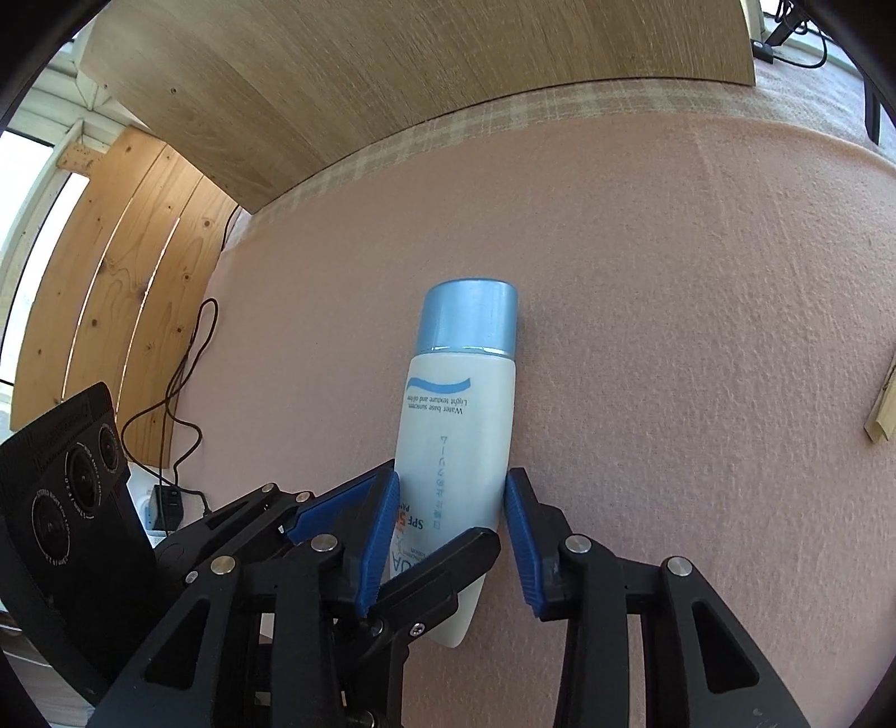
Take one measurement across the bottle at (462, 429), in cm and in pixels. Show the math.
Physical span ≈ 4.1 cm
Edges: (399, 424), (510, 434)
Apparent span = √((510 - 399)² + (434 - 424)²) = 111 px
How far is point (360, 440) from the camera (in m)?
0.176
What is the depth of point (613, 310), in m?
0.124
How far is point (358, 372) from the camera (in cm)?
18.7
